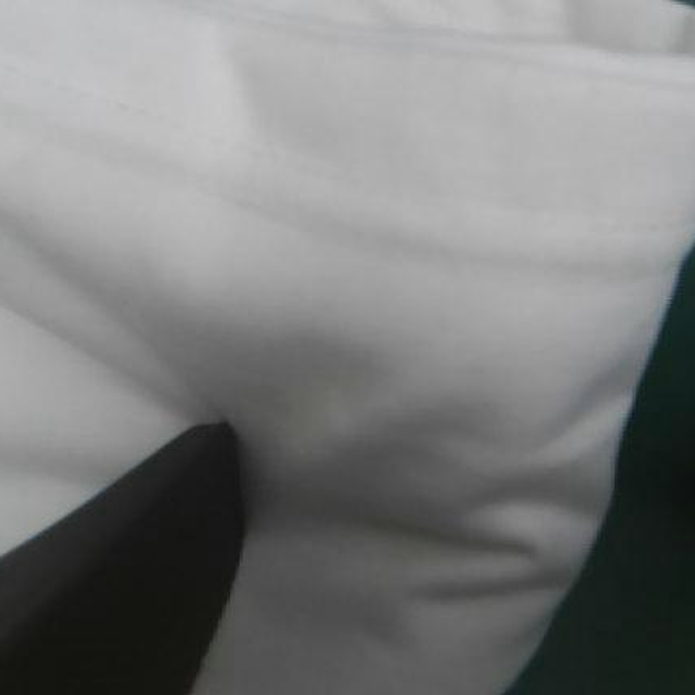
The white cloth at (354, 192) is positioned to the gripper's left.
